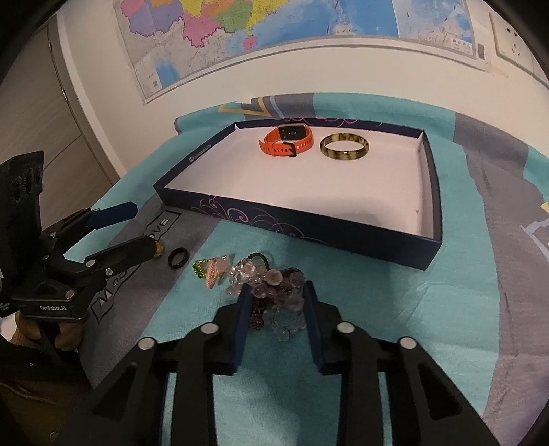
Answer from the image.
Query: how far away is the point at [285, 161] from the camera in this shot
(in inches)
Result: 9.6 in, roughly.
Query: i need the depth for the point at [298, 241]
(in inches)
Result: The depth is 6.4 in.
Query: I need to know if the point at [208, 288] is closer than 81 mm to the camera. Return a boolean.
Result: false
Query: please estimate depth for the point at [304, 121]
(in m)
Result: That's 0.267 m.
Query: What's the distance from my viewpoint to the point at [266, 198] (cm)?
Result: It's 20.6 cm away.
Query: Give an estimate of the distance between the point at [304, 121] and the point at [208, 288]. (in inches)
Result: Approximately 9.9 in.
